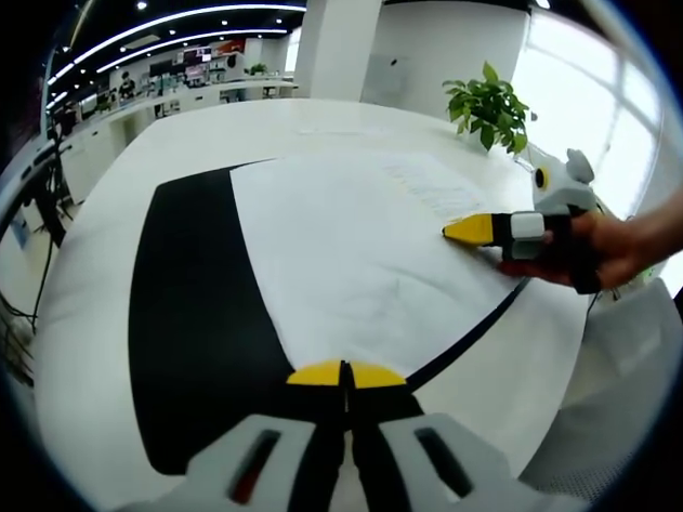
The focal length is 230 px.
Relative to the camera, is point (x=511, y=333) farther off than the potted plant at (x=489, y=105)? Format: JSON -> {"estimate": false}
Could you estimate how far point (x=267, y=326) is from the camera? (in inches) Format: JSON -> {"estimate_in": 5.2}
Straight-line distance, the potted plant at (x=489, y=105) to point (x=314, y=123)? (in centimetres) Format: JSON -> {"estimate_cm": 66.5}
